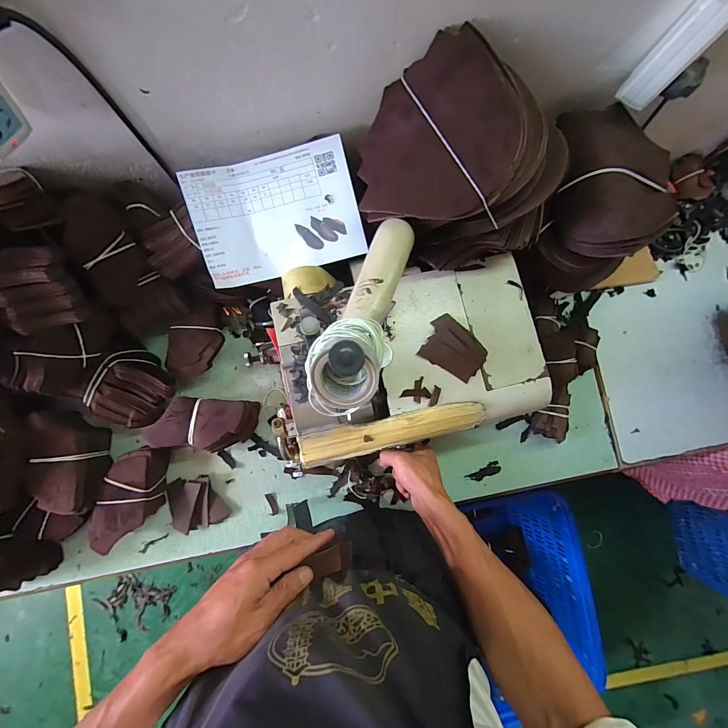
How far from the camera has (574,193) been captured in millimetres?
437

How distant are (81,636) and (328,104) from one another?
1733 millimetres

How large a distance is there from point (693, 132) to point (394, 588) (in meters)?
0.842

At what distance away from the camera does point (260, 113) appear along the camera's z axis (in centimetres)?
39.9

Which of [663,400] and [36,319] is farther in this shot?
[663,400]

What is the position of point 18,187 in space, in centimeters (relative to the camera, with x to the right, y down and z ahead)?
(-37.3, -19.0, 36.0)

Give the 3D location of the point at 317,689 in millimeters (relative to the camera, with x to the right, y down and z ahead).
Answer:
(-30, 208, 213)

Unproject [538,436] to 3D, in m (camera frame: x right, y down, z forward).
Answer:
(0.306, 0.127, 0.584)

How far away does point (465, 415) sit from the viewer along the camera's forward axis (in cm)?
43.0

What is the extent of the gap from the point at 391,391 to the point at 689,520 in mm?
1618

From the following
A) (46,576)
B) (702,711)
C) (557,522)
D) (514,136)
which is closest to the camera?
(514,136)

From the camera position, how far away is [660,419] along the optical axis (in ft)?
1.972

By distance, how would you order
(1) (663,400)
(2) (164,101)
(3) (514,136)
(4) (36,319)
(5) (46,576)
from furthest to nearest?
1. (1) (663,400)
2. (5) (46,576)
3. (4) (36,319)
4. (2) (164,101)
5. (3) (514,136)

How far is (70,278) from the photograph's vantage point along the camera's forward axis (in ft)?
1.338

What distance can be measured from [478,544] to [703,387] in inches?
22.45

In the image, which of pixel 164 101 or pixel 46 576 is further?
pixel 46 576

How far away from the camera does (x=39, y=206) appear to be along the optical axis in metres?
0.376

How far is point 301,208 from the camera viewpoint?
43.9cm

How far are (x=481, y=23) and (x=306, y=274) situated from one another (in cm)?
31.5

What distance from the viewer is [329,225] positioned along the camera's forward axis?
44.3cm

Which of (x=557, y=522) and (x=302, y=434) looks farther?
(x=557, y=522)

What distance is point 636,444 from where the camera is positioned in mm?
595

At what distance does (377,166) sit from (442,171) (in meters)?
0.088
